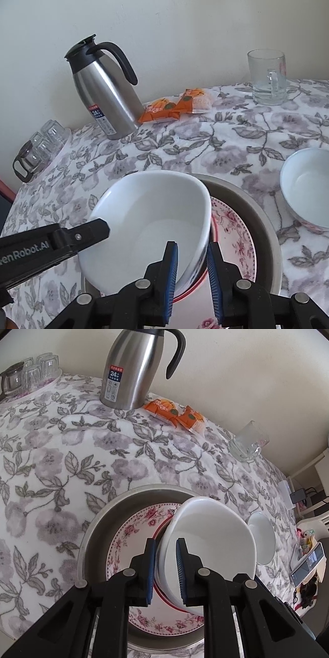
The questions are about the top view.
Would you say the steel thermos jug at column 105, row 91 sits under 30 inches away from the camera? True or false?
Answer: True.
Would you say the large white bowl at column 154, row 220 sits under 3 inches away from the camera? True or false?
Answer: False.
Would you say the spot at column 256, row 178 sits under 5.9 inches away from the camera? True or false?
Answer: False.
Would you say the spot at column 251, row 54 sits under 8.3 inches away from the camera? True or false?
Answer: False.
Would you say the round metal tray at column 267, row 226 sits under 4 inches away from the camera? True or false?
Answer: False.
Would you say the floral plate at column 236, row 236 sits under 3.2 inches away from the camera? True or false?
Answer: False.
